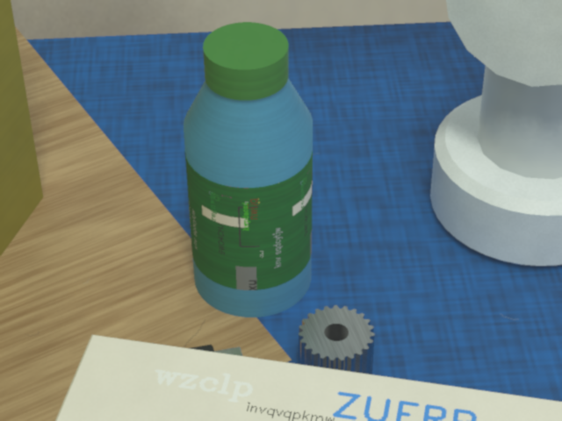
distance from camera to the gear near [336, 340]? A rough figure will do. Tell me briefly.
Around 49 cm.
Which lies at a shorter distance from the camera: point [434, 0] or the bottle near [249, 174]? Tell me briefly.
The bottle near [249, 174], by the look of it.
which one is more distant point [158, 350] or point [522, 180]
Tell me briefly.
Point [522, 180] is further away.
Is point [29, 67] in excess of 200 cm from the lens? True or false?
False
Who's farther from the camera here, point [325, 152] or point [203, 230]? Tell me briefly.
Farther: point [325, 152]
I want to know how far point [120, 343] is from the camera. A rough figure will do. Tell me briefly.
It's about 43 cm away.
